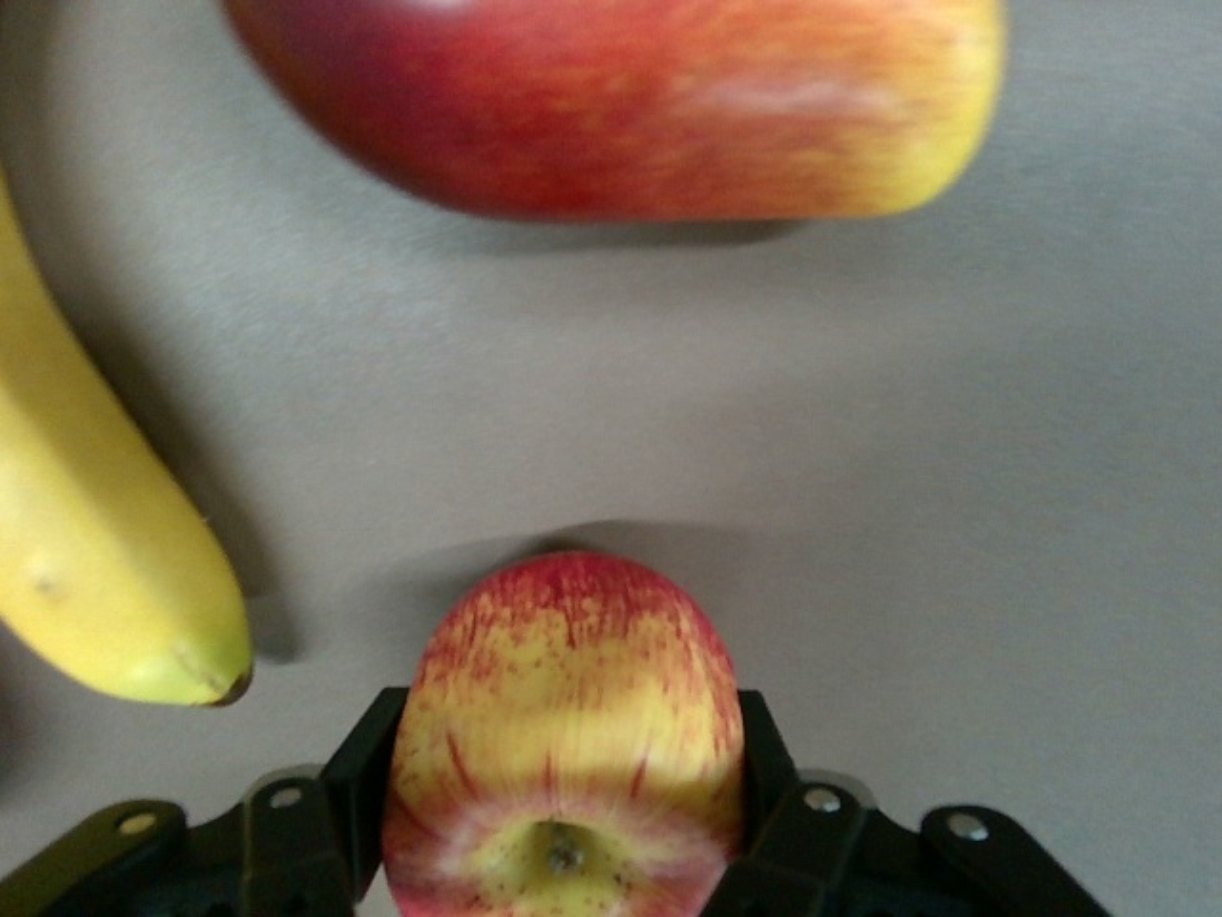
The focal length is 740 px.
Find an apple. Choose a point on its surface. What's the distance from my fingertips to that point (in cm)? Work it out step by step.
Where the fingertips would meet: at (570, 746), depth ≈ 16.4 cm
Apple: at (566, 759), depth ≈ 11.3 cm
Forward = object depth - fingertip depth = 11.3 - 16.4 = -5.1 cm
Right of the fingertips ≈ 0.2 cm
Down from the fingertips ≈ -1.7 cm
Total distance = √(forward² + right² + down²) = √((-5.1)² + 0.2² + (-1.7)²) = 5.4 cm
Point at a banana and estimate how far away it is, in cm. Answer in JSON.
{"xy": [121, 591], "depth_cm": 14.4}
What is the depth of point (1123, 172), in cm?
14.8
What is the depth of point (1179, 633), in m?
0.178
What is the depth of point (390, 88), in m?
0.101
